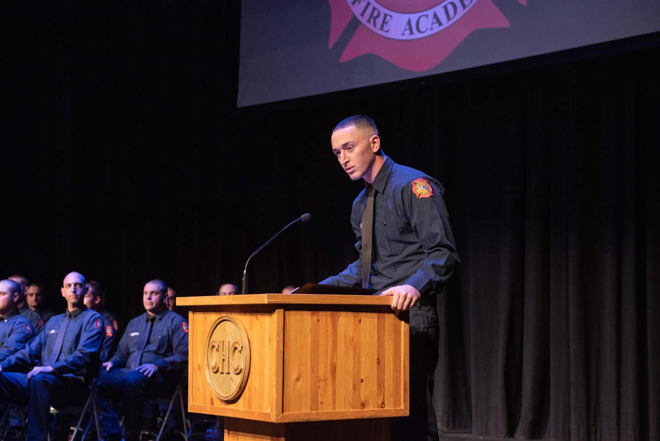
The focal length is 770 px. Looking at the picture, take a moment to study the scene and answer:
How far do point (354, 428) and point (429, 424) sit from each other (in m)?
0.30

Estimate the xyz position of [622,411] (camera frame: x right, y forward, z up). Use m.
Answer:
(1.91, 5.03, -1.25)

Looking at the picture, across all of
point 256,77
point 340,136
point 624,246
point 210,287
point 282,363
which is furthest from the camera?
point 210,287

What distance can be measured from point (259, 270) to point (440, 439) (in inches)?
97.4

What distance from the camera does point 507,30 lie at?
191 inches

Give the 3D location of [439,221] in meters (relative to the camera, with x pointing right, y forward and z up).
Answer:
(0.38, 2.66, 0.00)

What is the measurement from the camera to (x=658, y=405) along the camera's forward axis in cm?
489

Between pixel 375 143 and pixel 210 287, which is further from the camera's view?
pixel 210 287

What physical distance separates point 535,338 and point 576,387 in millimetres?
440

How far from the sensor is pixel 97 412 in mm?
6121

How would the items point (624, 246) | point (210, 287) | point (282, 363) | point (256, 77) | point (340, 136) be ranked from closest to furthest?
point (282, 363) < point (340, 136) < point (624, 246) < point (256, 77) < point (210, 287)

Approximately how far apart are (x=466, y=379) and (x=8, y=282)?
401cm

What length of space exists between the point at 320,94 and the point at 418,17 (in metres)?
0.96

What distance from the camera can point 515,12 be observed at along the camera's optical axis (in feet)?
15.8

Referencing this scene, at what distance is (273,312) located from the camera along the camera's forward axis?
2305 millimetres

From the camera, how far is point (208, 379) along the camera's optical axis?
102 inches

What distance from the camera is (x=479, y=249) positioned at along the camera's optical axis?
5867 mm

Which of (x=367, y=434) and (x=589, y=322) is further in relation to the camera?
(x=589, y=322)

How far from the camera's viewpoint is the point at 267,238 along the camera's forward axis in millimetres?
7312

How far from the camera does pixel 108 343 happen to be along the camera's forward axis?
6.77 m

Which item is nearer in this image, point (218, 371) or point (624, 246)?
point (218, 371)

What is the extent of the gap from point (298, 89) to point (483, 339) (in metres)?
2.36

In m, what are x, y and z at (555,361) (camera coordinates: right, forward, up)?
(1.57, 5.34, -0.98)
